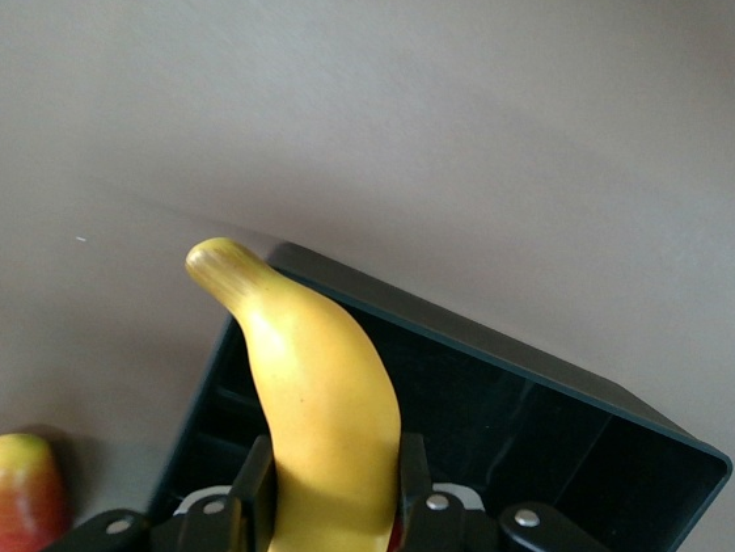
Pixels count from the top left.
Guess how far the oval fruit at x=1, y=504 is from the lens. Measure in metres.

Estimated at 0.338 metres.

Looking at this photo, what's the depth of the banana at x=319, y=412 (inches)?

About 5.5 inches.

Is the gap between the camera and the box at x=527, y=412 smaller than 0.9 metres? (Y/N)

Y

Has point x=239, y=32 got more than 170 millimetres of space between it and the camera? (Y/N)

Y

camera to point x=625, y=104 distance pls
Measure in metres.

The depth is 0.341 metres.

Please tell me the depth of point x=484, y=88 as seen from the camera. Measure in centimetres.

About 33.0 centimetres from the camera.

